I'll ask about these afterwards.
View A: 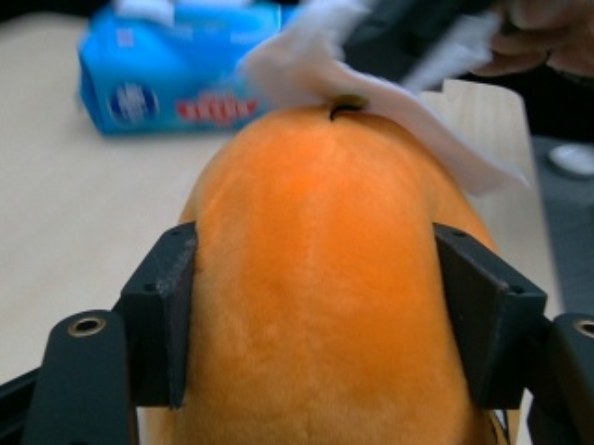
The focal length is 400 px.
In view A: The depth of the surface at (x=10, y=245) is 22.3 cm.
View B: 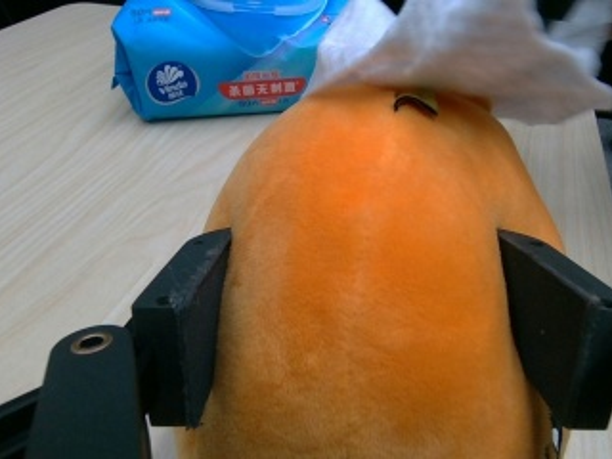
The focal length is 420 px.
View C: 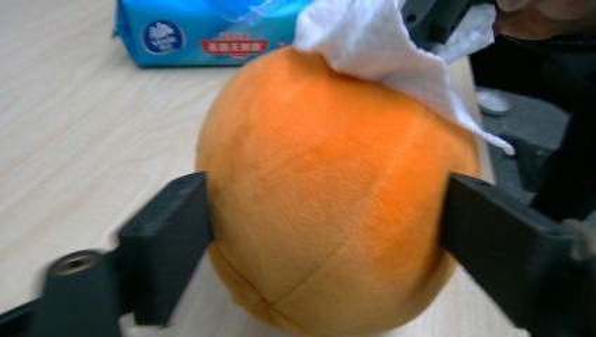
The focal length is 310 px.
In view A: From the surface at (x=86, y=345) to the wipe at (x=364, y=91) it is 9.1 cm.
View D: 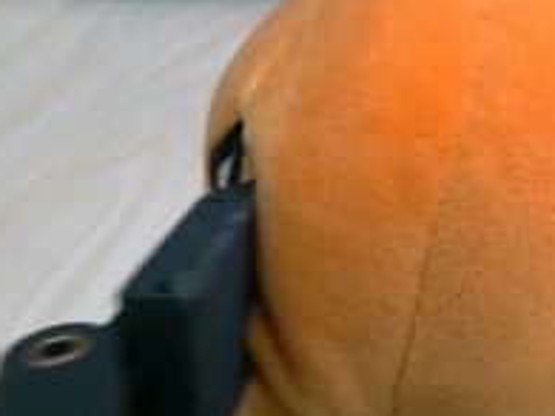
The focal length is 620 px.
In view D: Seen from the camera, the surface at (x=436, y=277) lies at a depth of 6.7 cm.
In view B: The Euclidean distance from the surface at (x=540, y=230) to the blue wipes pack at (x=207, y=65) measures 24.5 cm.
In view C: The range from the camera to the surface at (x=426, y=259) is 8.6 cm.
